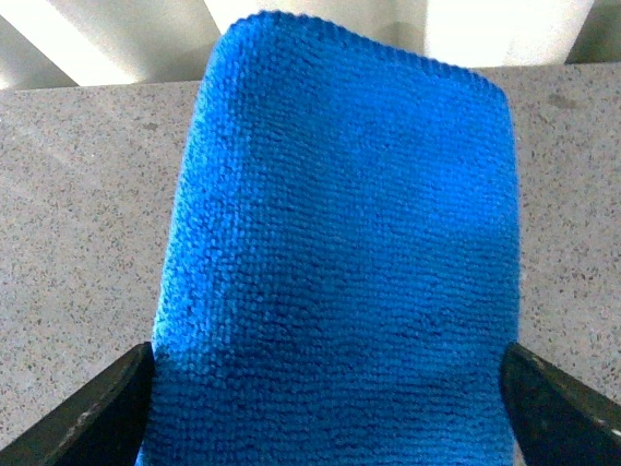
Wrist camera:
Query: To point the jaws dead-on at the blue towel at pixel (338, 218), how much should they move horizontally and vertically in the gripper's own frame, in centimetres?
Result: Right 0 cm, then up 3 cm
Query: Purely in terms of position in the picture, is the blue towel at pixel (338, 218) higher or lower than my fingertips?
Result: Higher
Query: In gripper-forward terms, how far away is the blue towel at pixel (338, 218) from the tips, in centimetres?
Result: About 2 cm
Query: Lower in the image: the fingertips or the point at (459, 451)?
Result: The point at (459, 451)
